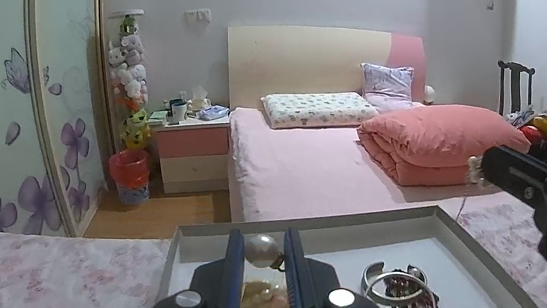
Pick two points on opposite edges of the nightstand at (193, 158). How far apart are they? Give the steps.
Physical size ≈ 46.1 cm
Edges: (191, 118), (196, 191)
Apparent size = √((196 - 191)² + (191 - 118)²) = 73 px
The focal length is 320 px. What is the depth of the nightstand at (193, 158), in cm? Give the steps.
Distance from the camera = focal length × physical size / apparent size = 320 × 46.1 / 73 = 202.1 cm
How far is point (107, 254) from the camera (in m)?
0.328
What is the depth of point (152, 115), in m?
1.933
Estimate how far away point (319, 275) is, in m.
0.093
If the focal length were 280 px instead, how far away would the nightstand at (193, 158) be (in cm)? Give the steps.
Distance from the camera = focal length × physical size / apparent size = 280 × 46.1 / 73 = 176.8 cm
